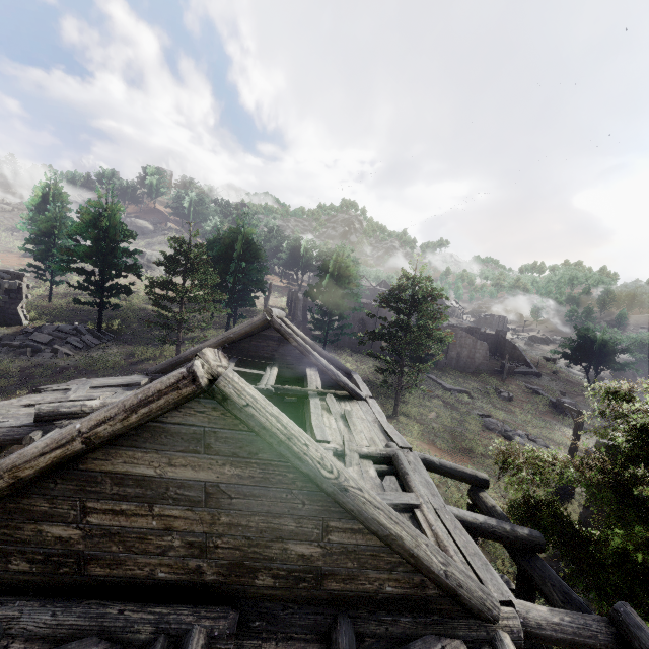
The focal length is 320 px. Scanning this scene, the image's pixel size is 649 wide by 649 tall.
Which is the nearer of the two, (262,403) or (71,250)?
(262,403)

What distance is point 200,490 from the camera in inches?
159

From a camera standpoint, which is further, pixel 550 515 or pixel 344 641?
pixel 550 515

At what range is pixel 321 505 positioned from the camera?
13.7ft

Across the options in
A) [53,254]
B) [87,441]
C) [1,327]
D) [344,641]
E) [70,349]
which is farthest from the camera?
[53,254]

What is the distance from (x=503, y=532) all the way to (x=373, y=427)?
4684mm

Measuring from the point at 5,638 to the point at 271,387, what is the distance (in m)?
10.0

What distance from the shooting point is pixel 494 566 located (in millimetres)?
11984

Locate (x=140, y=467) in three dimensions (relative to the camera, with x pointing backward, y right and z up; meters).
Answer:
(-3.94, -2.24, -1.74)

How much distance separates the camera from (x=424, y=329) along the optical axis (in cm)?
2216

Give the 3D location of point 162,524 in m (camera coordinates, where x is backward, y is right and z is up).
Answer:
(-4.06, -2.02, -2.50)

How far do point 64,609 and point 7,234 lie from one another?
85.0 metres

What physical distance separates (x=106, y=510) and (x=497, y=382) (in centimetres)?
4622

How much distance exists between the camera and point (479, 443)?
72.3ft

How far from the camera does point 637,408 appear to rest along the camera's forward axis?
306 inches

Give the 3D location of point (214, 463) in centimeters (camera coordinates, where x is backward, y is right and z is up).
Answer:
(-400, -136, -172)

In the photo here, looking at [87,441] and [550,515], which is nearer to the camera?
[87,441]

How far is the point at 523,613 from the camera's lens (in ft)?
15.9

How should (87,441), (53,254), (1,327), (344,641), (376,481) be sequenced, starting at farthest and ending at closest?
1. (53,254)
2. (1,327)
3. (376,481)
4. (344,641)
5. (87,441)

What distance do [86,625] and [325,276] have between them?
2840 cm

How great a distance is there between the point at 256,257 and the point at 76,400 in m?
23.9

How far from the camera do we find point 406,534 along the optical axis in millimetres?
4348

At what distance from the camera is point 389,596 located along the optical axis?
4.44 meters
